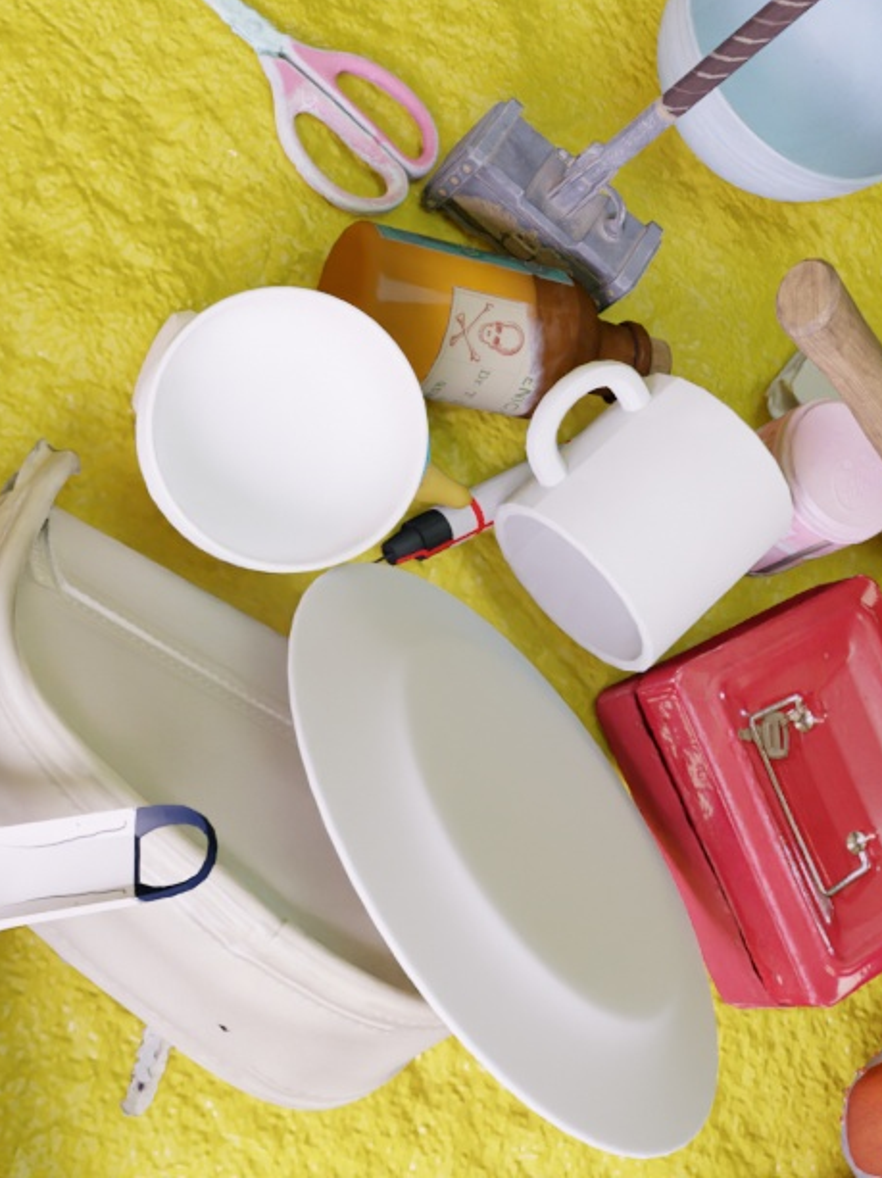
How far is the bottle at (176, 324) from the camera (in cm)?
71.8
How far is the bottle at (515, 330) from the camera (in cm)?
76.6
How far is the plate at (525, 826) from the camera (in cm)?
64.9
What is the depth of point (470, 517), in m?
0.761
